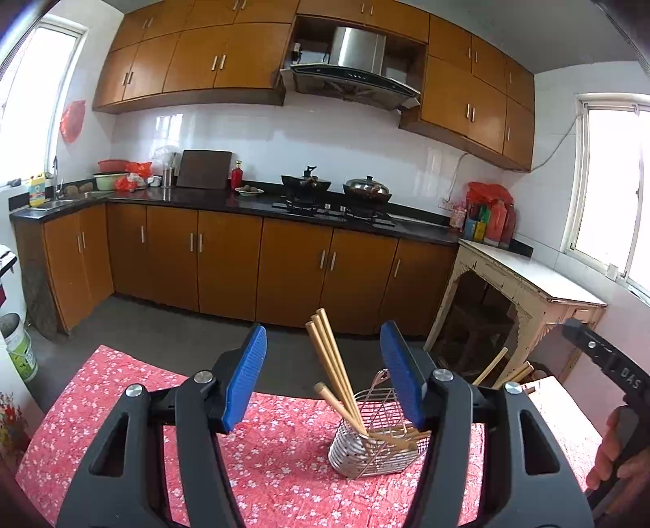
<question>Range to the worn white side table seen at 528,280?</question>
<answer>About 0.76 m</answer>
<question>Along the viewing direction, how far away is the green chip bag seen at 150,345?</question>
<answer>I'd need a view that shows the green chip bag, and this one doesn't.</answer>
